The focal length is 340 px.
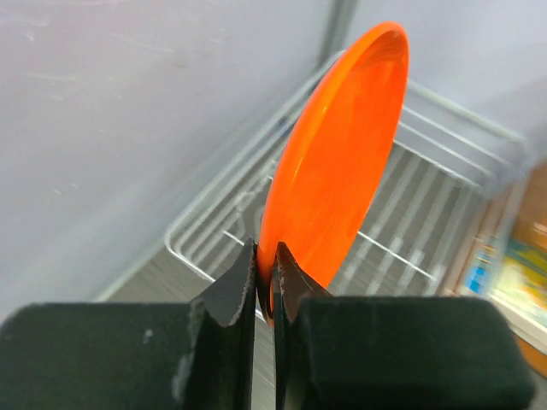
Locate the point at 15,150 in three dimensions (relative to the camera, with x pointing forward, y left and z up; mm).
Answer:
(235, 183, 40)

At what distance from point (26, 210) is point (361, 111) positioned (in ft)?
0.90

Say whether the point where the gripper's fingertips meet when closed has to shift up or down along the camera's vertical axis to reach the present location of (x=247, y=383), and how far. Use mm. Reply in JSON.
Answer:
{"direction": "down", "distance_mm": 17}

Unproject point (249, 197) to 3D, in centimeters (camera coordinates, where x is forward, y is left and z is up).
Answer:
(49.2, 3.7, 1.3)

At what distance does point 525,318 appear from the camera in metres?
0.39

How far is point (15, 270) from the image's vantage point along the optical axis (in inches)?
11.88

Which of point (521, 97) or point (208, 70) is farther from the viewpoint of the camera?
point (521, 97)

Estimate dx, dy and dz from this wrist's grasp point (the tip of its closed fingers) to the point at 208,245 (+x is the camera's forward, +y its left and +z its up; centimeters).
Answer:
(30.3, 8.5, -3.4)

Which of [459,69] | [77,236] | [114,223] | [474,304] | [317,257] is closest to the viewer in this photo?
[474,304]

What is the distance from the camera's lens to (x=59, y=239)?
1.059 feet

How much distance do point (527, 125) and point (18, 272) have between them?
0.60 meters

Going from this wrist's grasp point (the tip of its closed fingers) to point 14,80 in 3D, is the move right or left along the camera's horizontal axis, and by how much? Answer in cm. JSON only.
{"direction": "left", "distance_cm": 15.9}

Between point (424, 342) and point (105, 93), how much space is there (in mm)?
295

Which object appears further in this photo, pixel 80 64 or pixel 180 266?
pixel 180 266

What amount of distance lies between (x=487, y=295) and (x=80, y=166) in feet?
1.51

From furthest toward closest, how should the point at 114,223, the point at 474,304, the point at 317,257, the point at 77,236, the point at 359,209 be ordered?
1. the point at 114,223
2. the point at 77,236
3. the point at 359,209
4. the point at 317,257
5. the point at 474,304

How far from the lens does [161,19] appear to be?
26.4 centimetres

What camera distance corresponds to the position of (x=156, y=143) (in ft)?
1.17

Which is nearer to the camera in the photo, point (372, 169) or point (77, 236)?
point (372, 169)

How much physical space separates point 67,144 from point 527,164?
0.52m

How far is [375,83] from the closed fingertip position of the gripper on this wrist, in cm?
10.6

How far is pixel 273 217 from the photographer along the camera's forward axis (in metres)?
0.11

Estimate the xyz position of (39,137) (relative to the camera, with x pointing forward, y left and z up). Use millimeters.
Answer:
(243, 172, 51)

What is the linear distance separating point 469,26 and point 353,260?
1.065 ft

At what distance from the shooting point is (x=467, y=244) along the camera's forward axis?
456 millimetres

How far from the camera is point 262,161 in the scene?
527 millimetres

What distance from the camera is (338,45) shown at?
52.1 centimetres
